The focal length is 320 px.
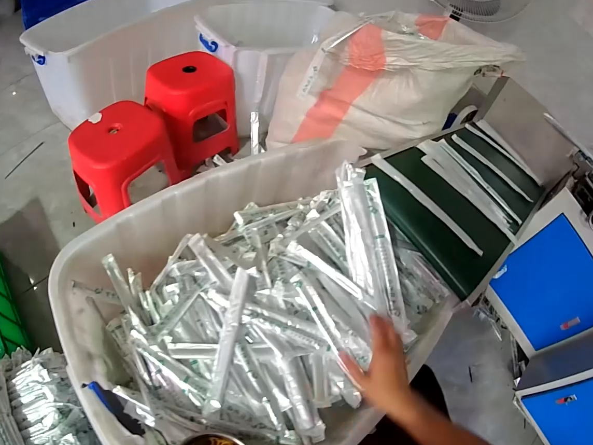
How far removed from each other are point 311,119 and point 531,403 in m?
1.13

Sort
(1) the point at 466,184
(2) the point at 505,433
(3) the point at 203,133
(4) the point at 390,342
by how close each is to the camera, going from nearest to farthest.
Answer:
(4) the point at 390,342 < (1) the point at 466,184 < (2) the point at 505,433 < (3) the point at 203,133

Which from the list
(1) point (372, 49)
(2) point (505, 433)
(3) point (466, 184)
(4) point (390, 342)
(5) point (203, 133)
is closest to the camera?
(4) point (390, 342)

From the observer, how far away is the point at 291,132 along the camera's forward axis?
3.118 feet

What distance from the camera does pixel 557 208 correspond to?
0.65m

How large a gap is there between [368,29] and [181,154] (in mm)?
722

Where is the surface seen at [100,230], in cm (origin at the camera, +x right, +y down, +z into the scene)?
(-32.9, 0.5, 46.4)

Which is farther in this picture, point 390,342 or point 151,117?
point 151,117

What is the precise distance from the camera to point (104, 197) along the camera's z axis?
28.88 inches

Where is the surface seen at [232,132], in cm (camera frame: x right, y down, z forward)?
(-23.4, -32.9, 111.7)

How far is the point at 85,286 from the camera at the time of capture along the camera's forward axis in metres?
0.46

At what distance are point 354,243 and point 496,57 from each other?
0.49m

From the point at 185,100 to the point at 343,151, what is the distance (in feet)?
1.64

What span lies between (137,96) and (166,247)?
0.83 meters

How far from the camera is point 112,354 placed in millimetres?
505

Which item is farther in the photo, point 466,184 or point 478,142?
point 478,142

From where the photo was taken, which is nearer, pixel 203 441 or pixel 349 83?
pixel 203 441

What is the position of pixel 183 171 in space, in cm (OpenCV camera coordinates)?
(-39.6, -18.5, 106.5)

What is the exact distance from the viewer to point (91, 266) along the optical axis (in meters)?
0.48

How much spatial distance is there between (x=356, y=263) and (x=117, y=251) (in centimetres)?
45.2

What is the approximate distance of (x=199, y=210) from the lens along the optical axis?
62.7 cm

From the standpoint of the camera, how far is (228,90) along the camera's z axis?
96.2 centimetres

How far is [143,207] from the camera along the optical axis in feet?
1.67
